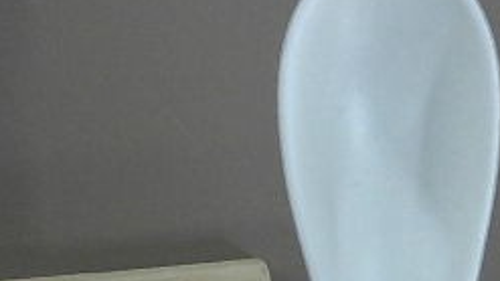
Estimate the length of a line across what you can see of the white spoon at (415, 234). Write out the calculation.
True size: about 3.2 cm
Opposite edges: (298, 234), (484, 234)
Size in the image = 484 - 298 = 186 px
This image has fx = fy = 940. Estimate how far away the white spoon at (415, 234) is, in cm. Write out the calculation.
Depth = focal length * true size / size in the image = 940 * 3.2 / 186 = 16.2 cm
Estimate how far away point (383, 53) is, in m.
0.17
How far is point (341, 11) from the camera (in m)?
0.18
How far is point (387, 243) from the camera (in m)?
0.15
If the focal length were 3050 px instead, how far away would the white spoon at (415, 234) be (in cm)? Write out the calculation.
Depth = focal length * true size / size in the image = 3050 * 3.2 / 186 = 52.5 cm
